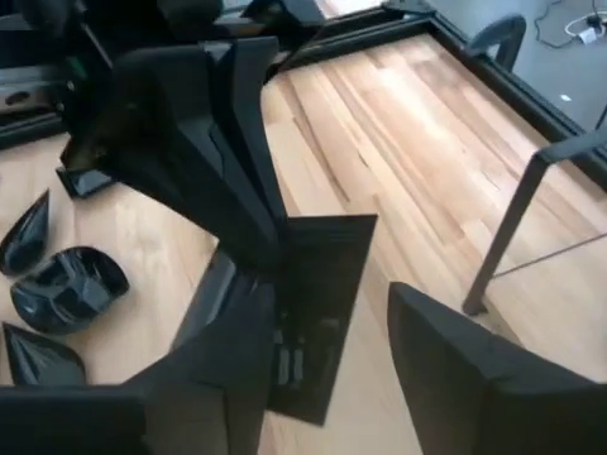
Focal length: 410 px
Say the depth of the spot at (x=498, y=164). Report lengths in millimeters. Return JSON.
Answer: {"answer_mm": 450}
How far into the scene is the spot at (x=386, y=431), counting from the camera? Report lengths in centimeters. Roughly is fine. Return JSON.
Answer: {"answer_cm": 30}
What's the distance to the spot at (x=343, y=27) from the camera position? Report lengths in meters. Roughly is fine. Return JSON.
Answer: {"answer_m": 0.61}
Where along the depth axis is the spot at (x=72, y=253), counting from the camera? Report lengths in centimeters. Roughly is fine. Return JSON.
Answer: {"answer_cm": 38}
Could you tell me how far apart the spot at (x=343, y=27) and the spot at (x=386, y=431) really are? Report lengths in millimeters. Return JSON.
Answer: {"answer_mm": 546}
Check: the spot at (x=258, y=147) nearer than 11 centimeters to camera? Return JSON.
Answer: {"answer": false}
